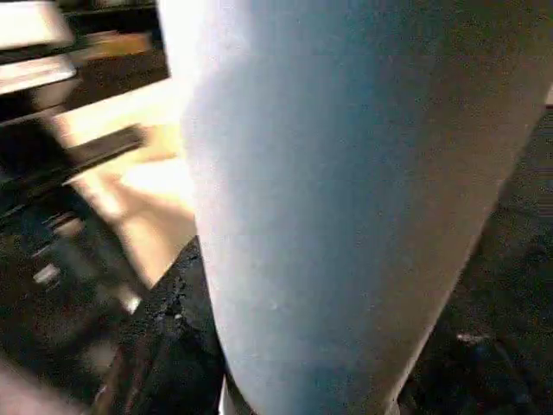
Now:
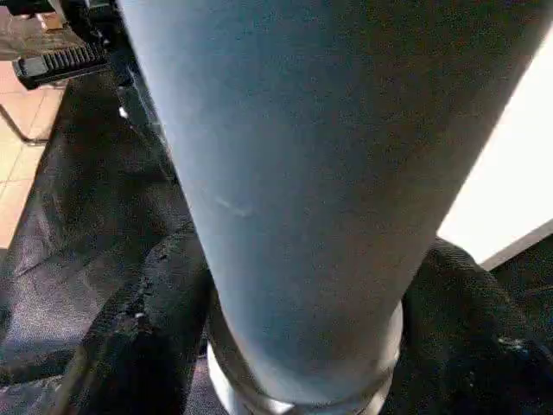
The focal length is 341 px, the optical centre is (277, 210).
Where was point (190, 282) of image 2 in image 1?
on the gripper
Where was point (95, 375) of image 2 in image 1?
on the gripper
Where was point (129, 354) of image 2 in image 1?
on the gripper
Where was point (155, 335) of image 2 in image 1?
on the gripper
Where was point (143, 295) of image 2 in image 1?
on the gripper
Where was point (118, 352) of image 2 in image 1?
on the gripper
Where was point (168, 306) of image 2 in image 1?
on the gripper
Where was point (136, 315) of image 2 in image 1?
on the gripper
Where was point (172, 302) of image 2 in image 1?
on the gripper
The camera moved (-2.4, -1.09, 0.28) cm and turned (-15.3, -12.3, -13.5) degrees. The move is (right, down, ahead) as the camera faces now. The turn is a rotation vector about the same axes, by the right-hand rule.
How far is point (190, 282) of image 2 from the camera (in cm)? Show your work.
Same point in image 1: it moves with the camera, so can't triangulate
Depth ≈ 7.6 cm
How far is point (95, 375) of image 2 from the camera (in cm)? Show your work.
Same point in image 1: it moves with the camera, so can't triangulate
Depth ≈ 5.4 cm
